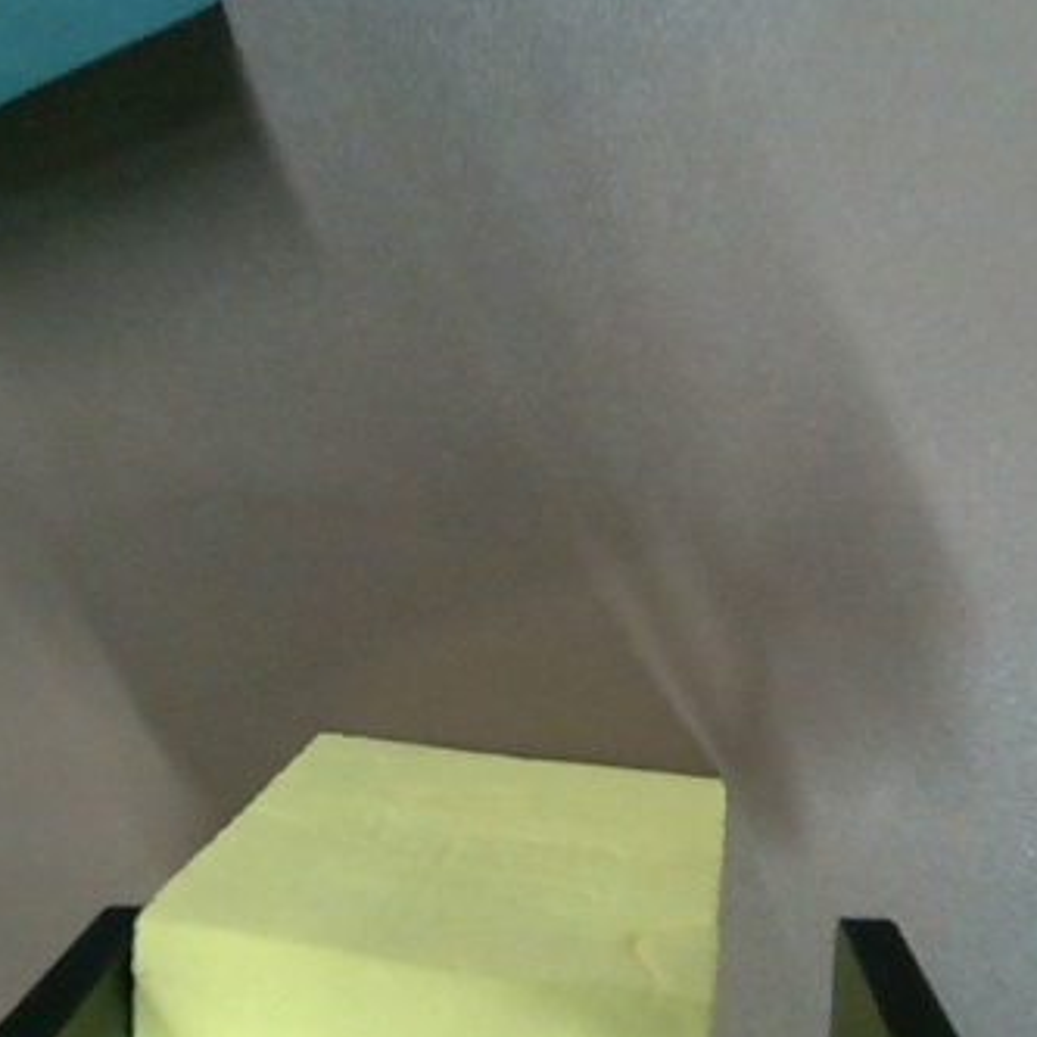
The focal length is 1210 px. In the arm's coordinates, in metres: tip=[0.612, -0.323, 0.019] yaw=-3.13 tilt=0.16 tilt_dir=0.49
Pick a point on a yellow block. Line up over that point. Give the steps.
Yellow block: pixel (425, 985)
Where the gripper would land: (500, 986)
Error right in the image ≈ 0.000 m
Error up in the image ≈ 0.021 m
Image right, in the arm's axes = (cos(yaw), sin(yaw)) = (cos(-3.13), sin(-3.13)) = (-1.000, -0.012)
Image up, in the arm's axes = (-sin(yaw), cos(yaw)) = (0.012, -1.000)
Move = error right · image right + error up · image up = 0.000 · (-1.000, -0.012) + 0.021 · (0.012, -1.000) = (0.000, -0.021) m
Goal = tip + move = (0.612, -0.323) + (0.000, -0.021) = (0.612, -0.344) m
Distance to move = √(0.000² + (-0.021)²) = 0.021 m
Lined up already (within 0.02 m)? 0.021 ≥ 0.02, so no
